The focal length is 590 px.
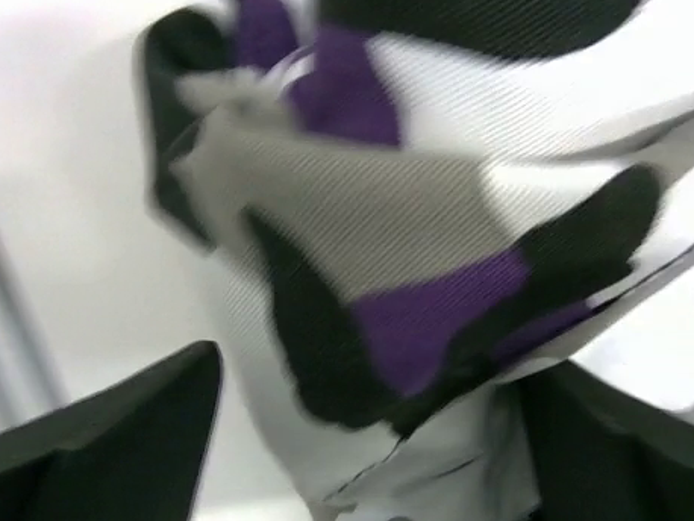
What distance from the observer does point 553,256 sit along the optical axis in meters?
0.091

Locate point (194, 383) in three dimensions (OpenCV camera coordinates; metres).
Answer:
(-0.034, 0.028, 0.135)

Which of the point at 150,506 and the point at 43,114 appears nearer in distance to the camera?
the point at 150,506

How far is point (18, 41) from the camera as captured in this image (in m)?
0.156

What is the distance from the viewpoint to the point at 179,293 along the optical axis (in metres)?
0.171

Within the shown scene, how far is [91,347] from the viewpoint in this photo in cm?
17.9

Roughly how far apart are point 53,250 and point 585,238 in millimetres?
144

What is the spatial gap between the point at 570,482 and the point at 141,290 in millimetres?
124

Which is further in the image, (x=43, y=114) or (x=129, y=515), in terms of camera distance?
(x=43, y=114)

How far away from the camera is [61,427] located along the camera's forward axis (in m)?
0.092

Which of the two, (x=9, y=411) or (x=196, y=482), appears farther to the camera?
(x=9, y=411)

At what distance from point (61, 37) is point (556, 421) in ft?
0.487

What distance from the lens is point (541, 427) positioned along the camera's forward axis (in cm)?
12.0

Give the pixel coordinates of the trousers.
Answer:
(478, 191)

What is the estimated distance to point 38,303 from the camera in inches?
6.99

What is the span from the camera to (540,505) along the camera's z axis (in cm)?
12.5

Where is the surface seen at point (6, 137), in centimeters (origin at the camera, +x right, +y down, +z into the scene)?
(-8.9, -3.2, 16.3)

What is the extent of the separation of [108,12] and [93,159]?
0.121ft
